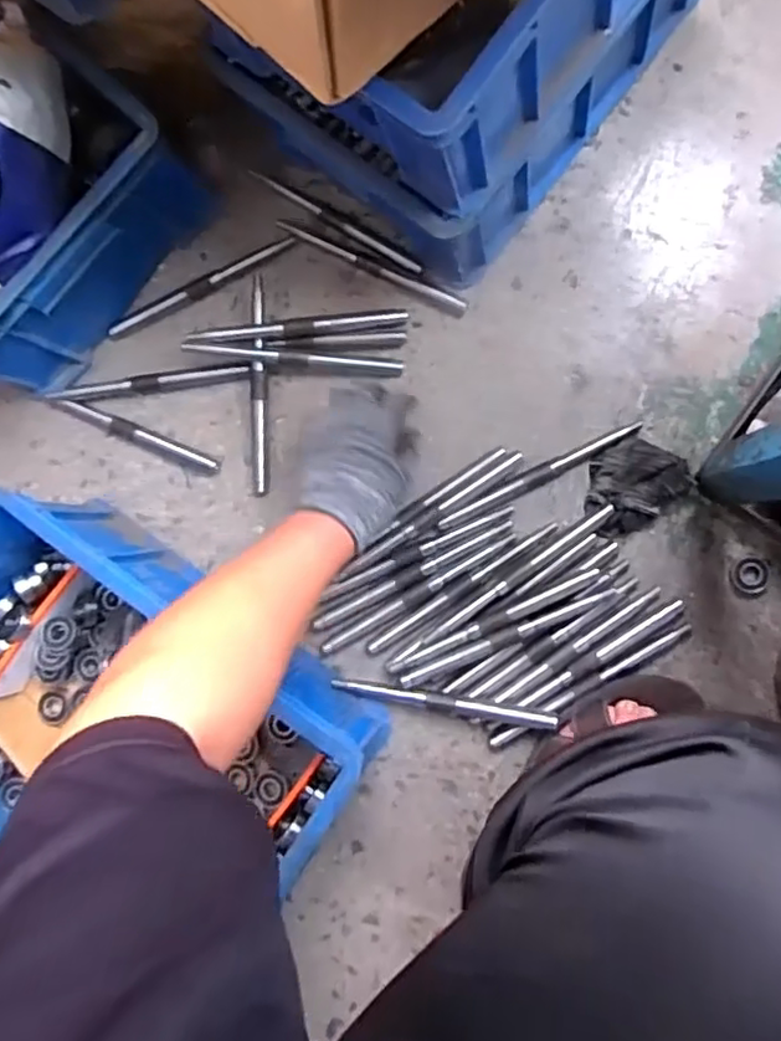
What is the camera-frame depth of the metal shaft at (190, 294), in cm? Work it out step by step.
Edge pixels: (107, 334), (294, 241)
Real size across the view ≈ 22.0 cm
Apparent size = sqrt((294 - 107)^2 + (334 - 241)^2) = 209 px
Focal length ≈ 740 px
Distance from the camera = focal length * real size / apparent size = 740 * 22.0 / 209 = 77.9 cm
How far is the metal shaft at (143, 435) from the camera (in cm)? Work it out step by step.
Edge pixels: (49, 398), (218, 473)
Real size across the view ≈ 19.3 cm
Apparent size = sqrt((218 - 49)^2 + (473 - 398)^2) = 185 px
Distance from the camera = focal length * real size / apparent size = 740 * 19.3 / 185 = 77.2 cm
